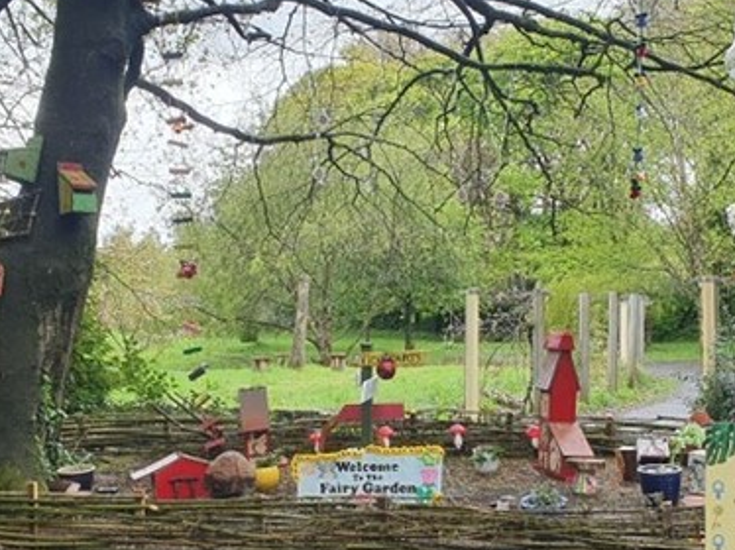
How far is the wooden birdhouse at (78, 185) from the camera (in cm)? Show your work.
Endpoints: (77, 163), (77, 213)
Real span ≈ 25.1 cm
Span in pixels = 213 - 163 = 50 px
Focal length ≈ 940 px
Depth = focal length * real span / span in pixels = 940 * 25.1 / 50 = 471.9 cm
